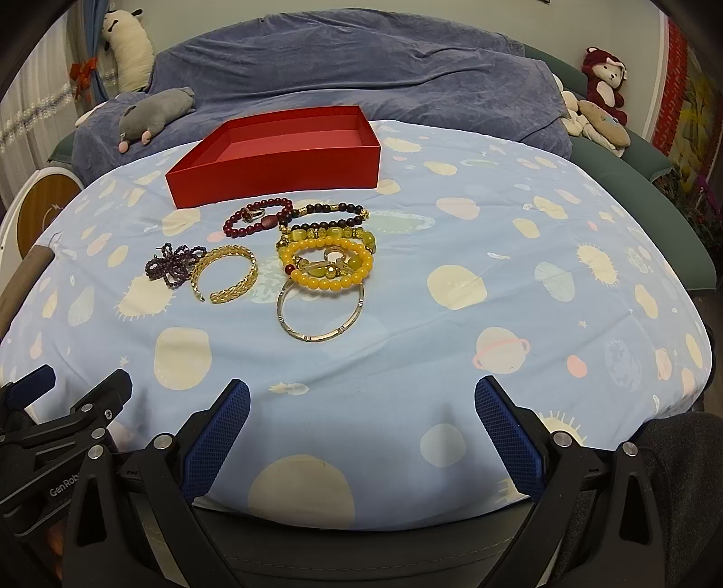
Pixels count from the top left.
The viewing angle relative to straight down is 41°.
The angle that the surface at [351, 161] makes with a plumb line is 0°.
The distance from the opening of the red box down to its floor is 4.6 cm.
